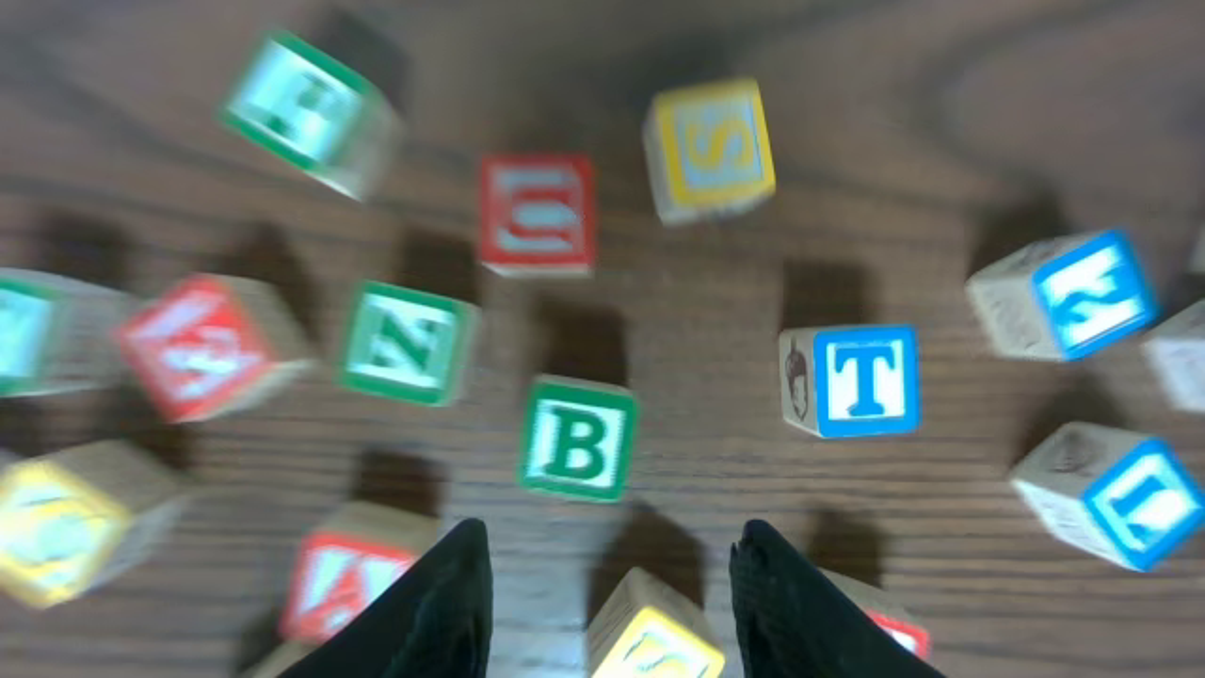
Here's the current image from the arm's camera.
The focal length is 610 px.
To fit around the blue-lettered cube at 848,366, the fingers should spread 3.9 cm.
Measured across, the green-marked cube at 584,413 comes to 3.0 cm.
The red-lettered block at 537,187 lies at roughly 16.7 cm from the camera.
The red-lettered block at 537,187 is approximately 3.0 cm in width.
